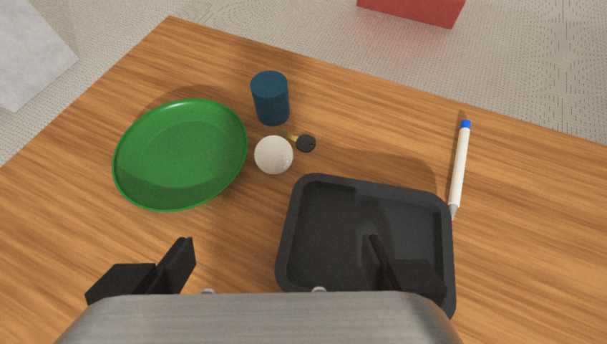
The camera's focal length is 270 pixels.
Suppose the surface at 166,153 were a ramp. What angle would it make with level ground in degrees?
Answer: 0
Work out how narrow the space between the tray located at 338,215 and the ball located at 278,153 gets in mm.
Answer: 19
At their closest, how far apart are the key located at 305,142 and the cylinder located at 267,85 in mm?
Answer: 6
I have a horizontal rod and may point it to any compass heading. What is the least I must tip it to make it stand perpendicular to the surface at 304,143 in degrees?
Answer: 90
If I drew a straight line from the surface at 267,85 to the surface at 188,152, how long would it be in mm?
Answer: 115
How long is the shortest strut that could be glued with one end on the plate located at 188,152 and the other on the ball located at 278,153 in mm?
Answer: 10
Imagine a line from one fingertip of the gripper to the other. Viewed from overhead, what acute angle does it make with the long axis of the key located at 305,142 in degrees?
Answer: 31
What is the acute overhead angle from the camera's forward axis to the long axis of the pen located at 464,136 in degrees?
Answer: 23
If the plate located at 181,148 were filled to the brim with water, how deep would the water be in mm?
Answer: 14
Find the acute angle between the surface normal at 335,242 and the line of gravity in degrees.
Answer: 0
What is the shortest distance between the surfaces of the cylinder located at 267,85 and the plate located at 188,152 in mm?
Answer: 21
